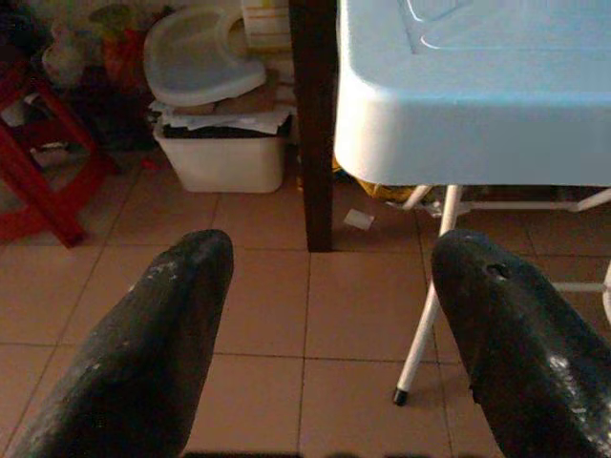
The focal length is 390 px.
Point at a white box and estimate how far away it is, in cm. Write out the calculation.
Position in the image: (208, 164)
Endpoints: (167, 156), (283, 169)
Apparent size = √((283 − 167)² + (169 − 156)²) = 117 px
Actual size ≈ 29.6 cm
Depth = focal length × actual size ÷ apparent size = 390 × 29.6 ÷ 117 = 98.7 cm
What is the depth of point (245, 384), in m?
0.785
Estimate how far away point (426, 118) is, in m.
0.139
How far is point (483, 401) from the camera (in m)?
0.077
